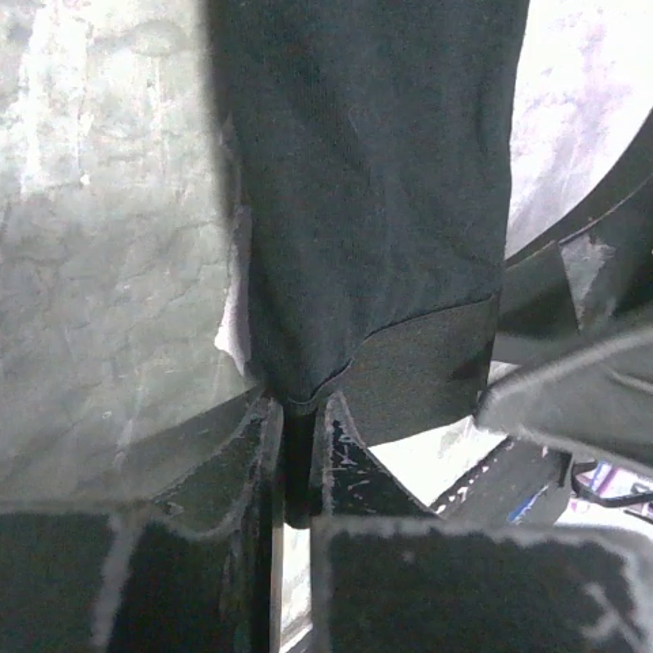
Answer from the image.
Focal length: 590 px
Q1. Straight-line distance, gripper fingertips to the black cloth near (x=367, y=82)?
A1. roughly 3.1 inches

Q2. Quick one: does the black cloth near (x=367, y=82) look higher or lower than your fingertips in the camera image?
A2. higher

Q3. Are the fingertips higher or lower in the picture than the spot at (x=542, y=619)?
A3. higher

